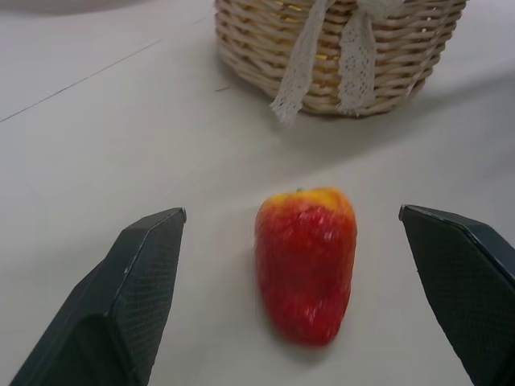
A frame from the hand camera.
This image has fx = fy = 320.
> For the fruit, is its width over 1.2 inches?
Yes.
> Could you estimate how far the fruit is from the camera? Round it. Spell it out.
Five inches.
